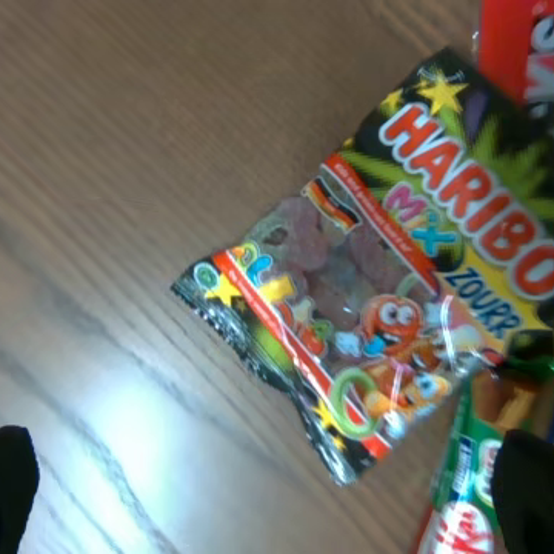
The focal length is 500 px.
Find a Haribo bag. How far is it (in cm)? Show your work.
Location: (453, 237)
Opposite edges: (326, 160), (499, 361)
Apparent size = √((499 − 326)² + (361 − 160)²) = 265 px
Physical size ≈ 10.9 cm
Distance from the camera = focal length × physical size ÷ apparent size = 500 × 10.9 ÷ 265 = 20.6 cm
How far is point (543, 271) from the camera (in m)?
0.192
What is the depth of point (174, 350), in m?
0.235
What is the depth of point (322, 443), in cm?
22.0
